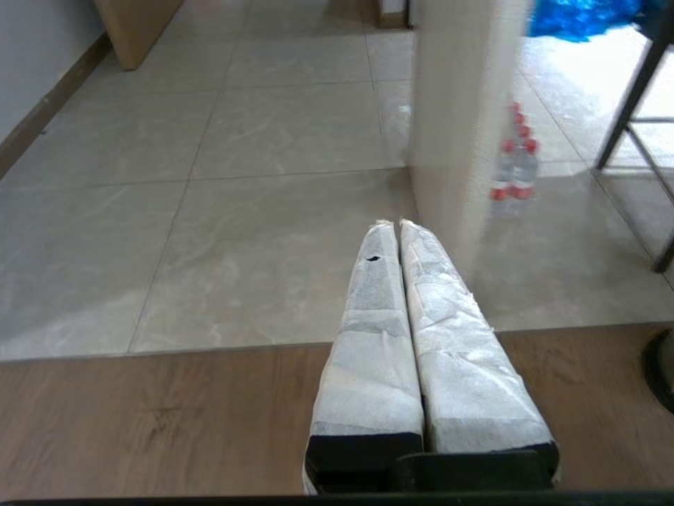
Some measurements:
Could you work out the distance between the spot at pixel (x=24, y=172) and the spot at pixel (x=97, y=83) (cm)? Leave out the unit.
64
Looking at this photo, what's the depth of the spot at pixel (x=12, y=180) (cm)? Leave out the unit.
148
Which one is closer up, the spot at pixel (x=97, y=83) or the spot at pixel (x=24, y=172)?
spot at pixel (x=24, y=172)
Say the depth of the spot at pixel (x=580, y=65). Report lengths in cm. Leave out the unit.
187
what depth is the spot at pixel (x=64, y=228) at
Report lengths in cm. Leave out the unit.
129
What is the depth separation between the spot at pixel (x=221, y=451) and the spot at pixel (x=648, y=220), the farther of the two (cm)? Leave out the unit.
36
